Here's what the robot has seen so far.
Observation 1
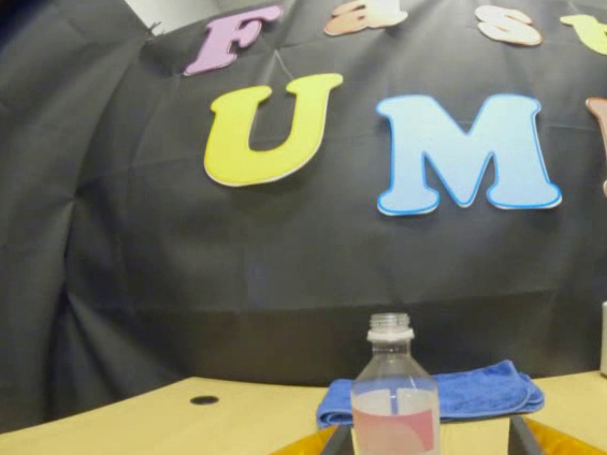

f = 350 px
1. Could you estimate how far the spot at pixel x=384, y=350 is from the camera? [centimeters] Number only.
21.7
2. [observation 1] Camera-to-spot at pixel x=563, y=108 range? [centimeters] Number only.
58.8
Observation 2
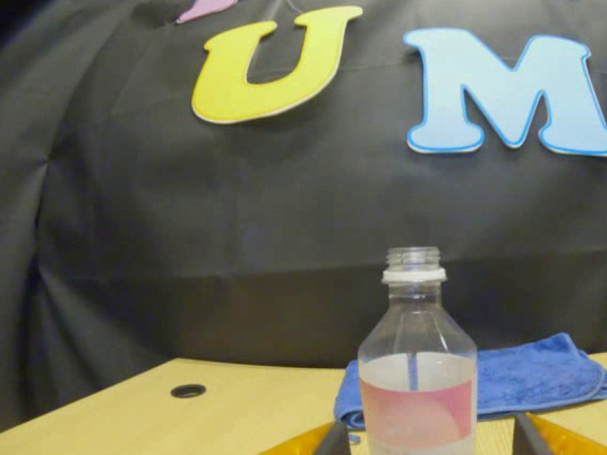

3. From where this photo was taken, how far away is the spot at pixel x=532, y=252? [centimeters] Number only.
41.5
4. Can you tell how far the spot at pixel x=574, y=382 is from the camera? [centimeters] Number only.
26.1
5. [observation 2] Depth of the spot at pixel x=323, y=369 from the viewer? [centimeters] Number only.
50.6
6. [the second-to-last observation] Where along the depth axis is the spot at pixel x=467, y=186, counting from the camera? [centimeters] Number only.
60.7
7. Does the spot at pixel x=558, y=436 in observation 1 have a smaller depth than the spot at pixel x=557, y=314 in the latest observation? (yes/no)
yes
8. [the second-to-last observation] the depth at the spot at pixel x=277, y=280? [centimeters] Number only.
67.7
